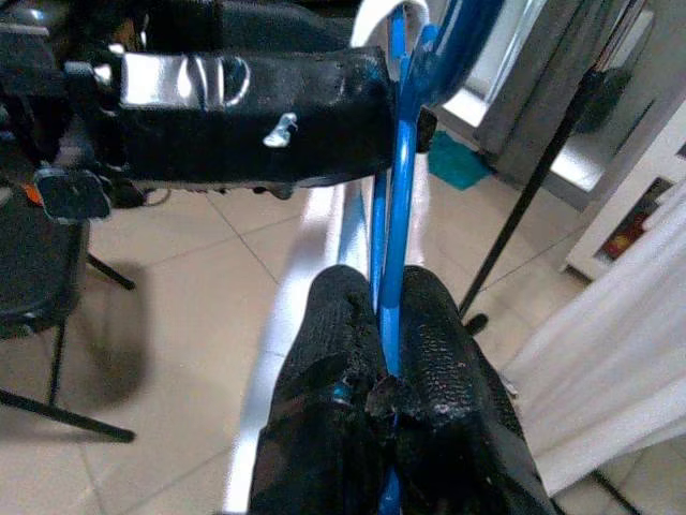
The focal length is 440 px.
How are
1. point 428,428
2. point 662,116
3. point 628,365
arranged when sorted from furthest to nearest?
1. point 662,116
2. point 628,365
3. point 428,428

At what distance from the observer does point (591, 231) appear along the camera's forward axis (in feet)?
4.102

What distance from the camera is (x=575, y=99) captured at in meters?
0.710

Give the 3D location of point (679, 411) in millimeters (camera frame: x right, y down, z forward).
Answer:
(458, 213, 585)

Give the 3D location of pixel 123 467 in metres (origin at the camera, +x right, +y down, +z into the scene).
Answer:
(-0.430, 0.416, 0.839)

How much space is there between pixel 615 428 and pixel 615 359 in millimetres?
132

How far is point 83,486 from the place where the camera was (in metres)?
0.816

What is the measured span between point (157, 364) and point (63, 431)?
20.9 centimetres

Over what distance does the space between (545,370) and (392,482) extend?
100.0 centimetres

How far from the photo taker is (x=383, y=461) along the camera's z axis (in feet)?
0.193

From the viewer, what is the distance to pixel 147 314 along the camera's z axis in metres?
1.051

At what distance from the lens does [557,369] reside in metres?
0.897

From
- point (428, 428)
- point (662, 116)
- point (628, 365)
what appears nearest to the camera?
point (428, 428)

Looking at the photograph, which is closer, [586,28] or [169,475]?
[169,475]

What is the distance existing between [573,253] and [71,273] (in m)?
1.306

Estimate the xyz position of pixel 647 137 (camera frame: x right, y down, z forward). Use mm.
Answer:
(892, -342, 1250)

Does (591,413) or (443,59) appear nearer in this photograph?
(443,59)

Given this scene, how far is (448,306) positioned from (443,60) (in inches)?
1.59

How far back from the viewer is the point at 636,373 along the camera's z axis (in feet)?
2.267

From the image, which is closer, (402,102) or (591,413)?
(402,102)

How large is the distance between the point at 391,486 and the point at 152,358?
1.038 metres

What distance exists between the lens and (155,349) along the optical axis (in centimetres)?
99.5

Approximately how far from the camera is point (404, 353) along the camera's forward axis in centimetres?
6.9
